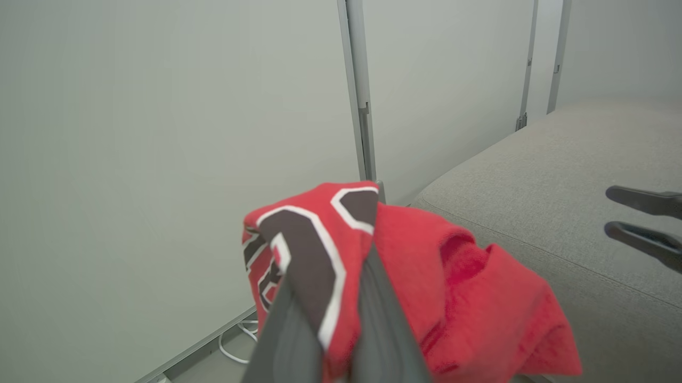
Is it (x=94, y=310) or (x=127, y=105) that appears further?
(x=94, y=310)

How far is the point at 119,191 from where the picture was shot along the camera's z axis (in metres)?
0.448

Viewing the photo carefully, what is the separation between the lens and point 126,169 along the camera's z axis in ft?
1.465

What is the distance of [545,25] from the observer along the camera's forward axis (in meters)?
1.142

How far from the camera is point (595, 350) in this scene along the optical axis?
1.045 ft

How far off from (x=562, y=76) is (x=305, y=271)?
157.5cm

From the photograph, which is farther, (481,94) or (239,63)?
(481,94)

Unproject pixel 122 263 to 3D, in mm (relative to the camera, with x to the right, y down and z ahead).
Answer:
(-415, 154, 479)

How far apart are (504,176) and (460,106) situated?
580 mm

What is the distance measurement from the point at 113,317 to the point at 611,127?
119.9cm

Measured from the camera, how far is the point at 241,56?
51.2 centimetres

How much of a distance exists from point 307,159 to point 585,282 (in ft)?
1.855

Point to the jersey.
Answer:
(479, 298)

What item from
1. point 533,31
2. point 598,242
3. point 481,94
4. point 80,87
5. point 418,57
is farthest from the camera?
point 533,31

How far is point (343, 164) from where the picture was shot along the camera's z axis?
749mm

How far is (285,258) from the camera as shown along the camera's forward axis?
70 millimetres

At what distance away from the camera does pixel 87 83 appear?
15.21 inches

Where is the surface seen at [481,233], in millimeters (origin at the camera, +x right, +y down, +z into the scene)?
(239, 87, 439)
